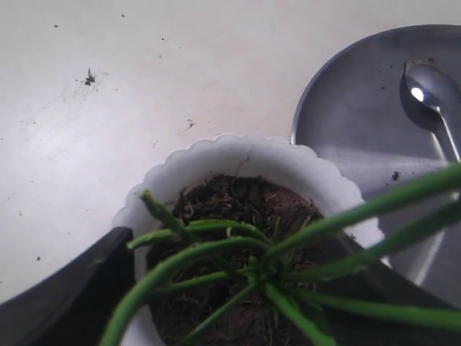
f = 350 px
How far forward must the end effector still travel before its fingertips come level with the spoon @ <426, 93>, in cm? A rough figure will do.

18 centimetres

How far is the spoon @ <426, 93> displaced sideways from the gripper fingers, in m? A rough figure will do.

right 0.16 metres

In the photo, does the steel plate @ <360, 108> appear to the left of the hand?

no

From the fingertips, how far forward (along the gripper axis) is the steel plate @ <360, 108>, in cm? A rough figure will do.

18 centimetres

